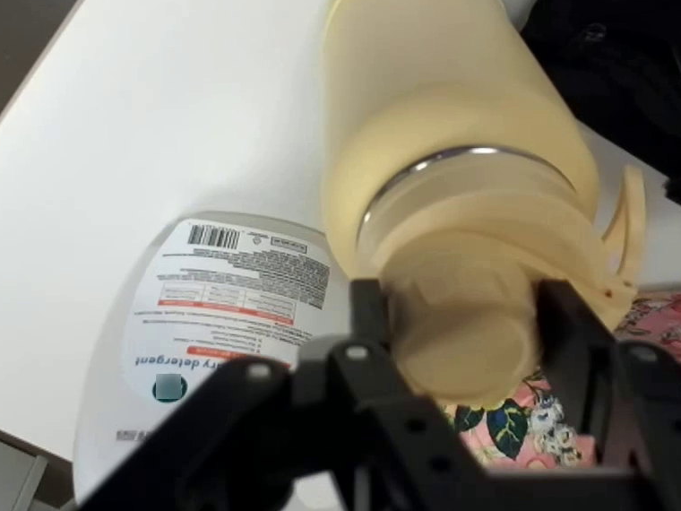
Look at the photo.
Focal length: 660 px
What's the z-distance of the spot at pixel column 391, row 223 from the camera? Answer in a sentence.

The camera is 179 mm from the spot at pixel column 391, row 223.

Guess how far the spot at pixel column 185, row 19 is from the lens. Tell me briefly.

377 mm from the camera.

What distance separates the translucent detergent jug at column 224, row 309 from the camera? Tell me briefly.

Depth: 383 mm.

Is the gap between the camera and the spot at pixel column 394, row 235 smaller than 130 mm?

No

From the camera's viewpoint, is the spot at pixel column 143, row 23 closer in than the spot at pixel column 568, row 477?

No

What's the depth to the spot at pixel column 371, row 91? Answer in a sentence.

It's about 216 mm away.

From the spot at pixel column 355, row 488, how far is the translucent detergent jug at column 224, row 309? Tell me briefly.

About 281 mm, straight-line.

